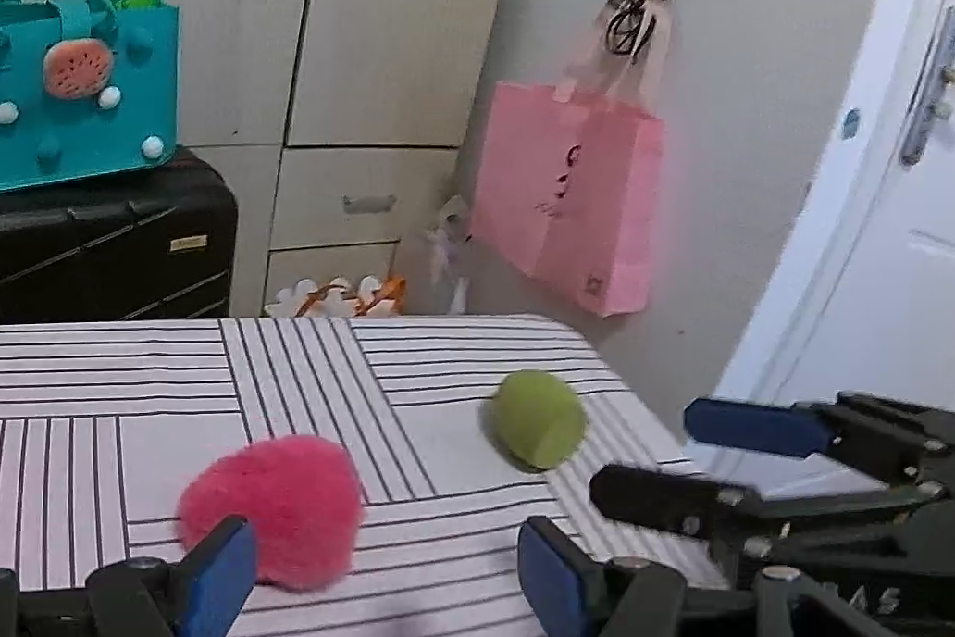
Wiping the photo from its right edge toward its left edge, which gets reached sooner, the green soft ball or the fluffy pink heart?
The green soft ball.

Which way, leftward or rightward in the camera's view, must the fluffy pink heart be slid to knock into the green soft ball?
Rightward.

